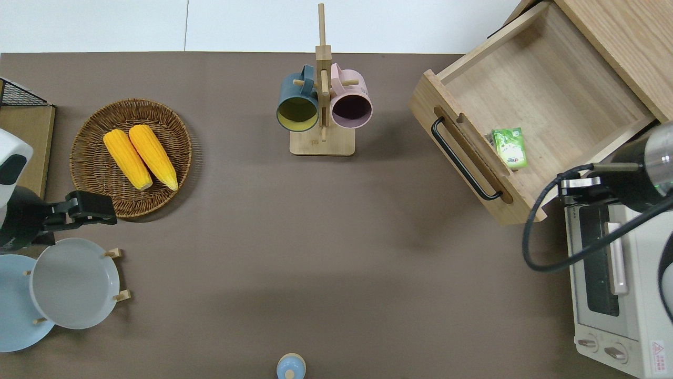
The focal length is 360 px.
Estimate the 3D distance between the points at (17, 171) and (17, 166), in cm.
0.6
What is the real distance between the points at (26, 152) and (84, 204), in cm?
9.5
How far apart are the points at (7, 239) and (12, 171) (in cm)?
7.7
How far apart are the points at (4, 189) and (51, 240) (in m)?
0.202
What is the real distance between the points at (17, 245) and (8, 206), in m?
0.049
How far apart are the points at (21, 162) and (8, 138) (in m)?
0.024
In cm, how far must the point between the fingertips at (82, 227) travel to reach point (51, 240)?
4.2
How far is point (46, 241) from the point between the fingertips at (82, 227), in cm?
4.4
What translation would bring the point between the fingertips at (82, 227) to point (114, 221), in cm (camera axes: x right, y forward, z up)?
4.8, -0.3, 0.8
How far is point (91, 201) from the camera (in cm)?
44.7
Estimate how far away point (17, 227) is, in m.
0.374
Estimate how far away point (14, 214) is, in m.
0.369
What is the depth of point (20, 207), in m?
0.377
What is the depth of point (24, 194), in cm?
39.1
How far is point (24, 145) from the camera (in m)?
0.350
